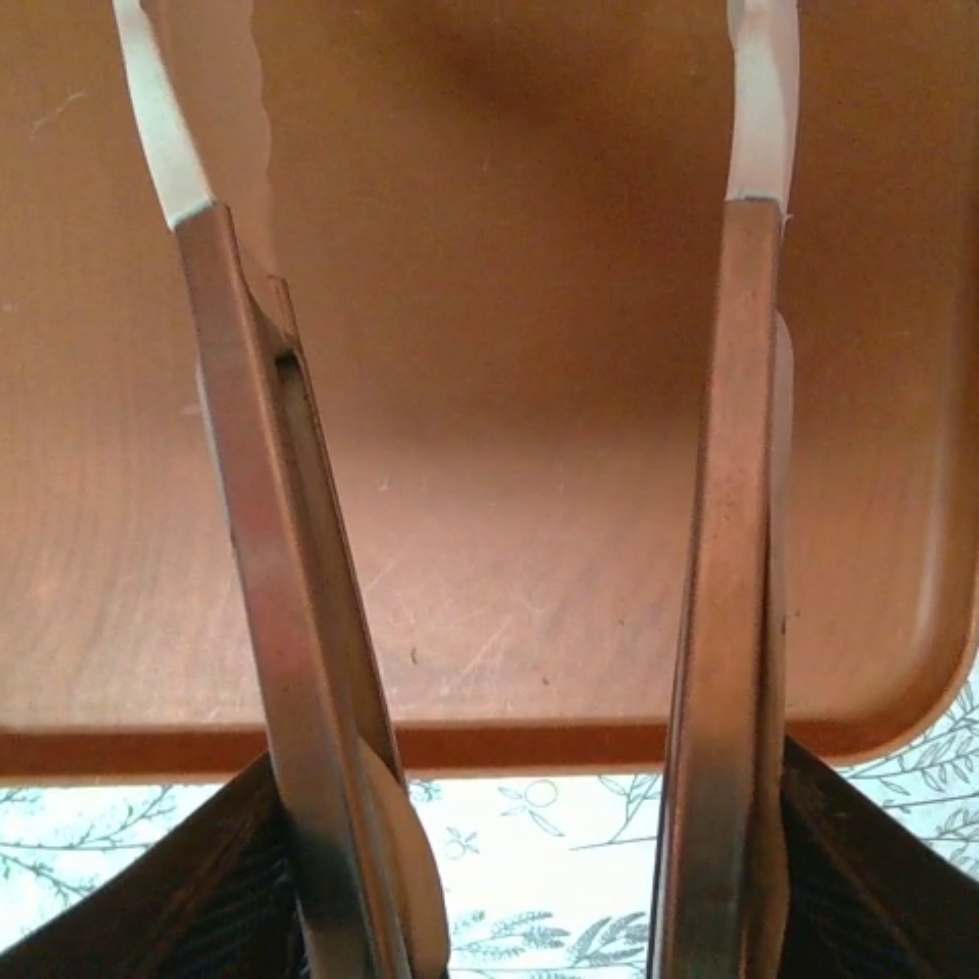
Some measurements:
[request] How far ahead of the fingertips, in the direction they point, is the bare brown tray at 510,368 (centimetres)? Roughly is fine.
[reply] 11 centimetres
